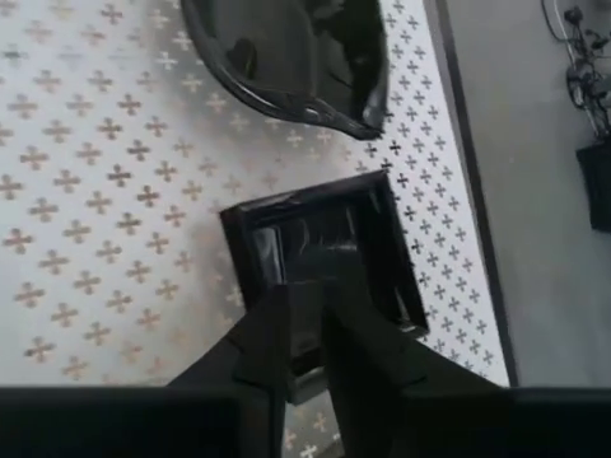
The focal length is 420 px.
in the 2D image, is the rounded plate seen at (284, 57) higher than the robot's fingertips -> yes
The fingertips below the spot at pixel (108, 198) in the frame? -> yes
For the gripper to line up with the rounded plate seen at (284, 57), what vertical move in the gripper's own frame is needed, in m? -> 0.062 up
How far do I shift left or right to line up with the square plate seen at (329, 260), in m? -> 0.012 to the right
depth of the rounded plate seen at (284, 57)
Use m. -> 0.154
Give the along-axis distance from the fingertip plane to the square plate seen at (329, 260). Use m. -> 0.040
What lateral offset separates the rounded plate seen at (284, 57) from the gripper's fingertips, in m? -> 0.004 to the left
